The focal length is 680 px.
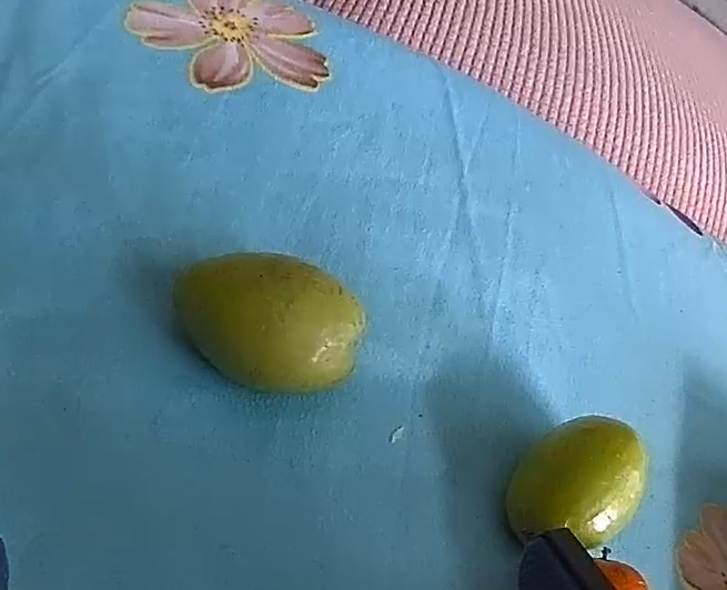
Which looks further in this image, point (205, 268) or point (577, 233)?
point (577, 233)

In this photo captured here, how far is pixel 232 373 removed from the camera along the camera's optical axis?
17.8cm

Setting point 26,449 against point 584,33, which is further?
point 584,33

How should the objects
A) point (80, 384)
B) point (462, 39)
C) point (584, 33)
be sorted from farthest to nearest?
point (584, 33), point (462, 39), point (80, 384)

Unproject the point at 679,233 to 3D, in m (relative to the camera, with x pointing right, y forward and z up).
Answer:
(0.170, 0.336, 0.034)

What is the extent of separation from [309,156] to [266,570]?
14.8cm

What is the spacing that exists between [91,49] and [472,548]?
0.718ft

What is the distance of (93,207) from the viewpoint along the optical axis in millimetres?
195

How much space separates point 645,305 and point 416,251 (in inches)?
4.63

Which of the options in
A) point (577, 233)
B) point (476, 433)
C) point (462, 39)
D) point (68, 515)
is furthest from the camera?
point (462, 39)

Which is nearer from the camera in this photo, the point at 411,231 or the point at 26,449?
the point at 26,449

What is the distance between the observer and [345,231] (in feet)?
0.766

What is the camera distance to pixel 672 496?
0.769 ft

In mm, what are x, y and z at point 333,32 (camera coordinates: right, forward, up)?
(-11, 299, 121)

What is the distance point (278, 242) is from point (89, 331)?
7.0cm

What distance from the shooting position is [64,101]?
0.698 feet

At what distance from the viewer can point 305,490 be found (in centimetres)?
17.5

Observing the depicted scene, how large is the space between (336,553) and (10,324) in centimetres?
10.6

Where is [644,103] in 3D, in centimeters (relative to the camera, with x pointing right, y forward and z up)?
(19.3, 42.4, 13.0)

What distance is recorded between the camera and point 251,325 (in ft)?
0.563

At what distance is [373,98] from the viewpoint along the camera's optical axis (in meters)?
0.283

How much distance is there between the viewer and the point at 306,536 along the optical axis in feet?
0.549
